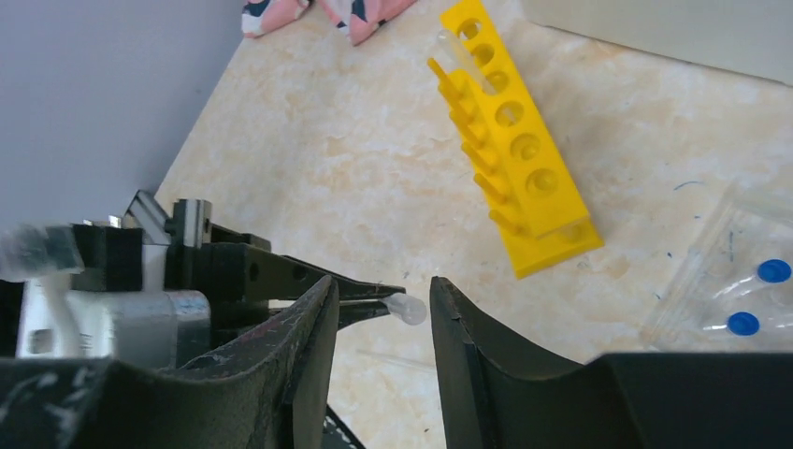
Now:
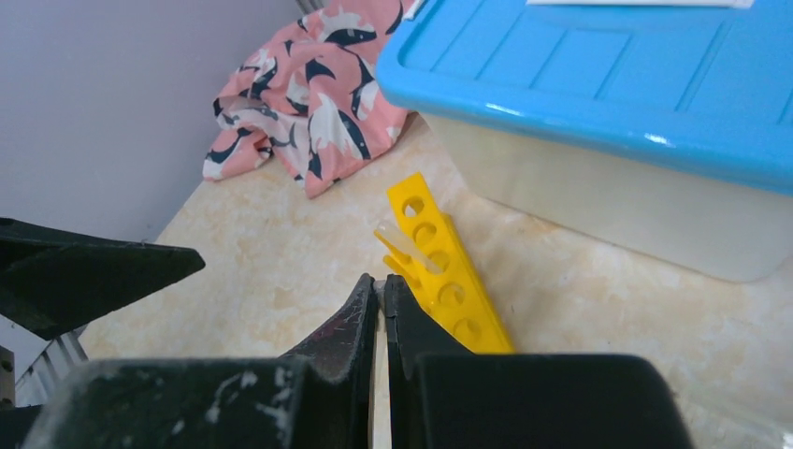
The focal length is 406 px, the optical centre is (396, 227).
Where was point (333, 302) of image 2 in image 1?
[388, 146]
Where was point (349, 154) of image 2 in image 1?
out of view
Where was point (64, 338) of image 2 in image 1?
[142, 197]
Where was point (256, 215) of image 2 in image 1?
[302, 68]
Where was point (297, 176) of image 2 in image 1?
[340, 23]
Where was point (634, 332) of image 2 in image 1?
[696, 151]
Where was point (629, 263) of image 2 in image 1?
[701, 82]
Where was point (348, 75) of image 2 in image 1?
out of view
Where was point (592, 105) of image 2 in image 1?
out of view
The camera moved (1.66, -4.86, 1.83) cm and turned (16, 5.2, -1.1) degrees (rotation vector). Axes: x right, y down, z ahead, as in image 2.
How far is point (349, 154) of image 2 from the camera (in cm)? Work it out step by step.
Same point in image 1: out of view, so can't triangulate
Depth by eye ≈ 54.1 cm
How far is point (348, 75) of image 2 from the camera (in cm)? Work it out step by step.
Same point in image 1: out of view, so can't triangulate
Depth by eye ≈ 56.6 cm
